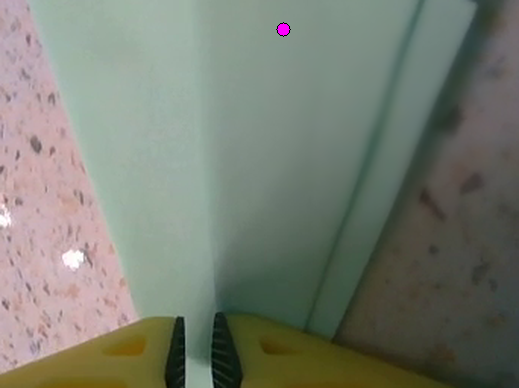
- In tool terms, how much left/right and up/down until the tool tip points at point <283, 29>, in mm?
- Right by 10mm; up by 50mm.
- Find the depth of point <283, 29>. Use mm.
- 74mm.
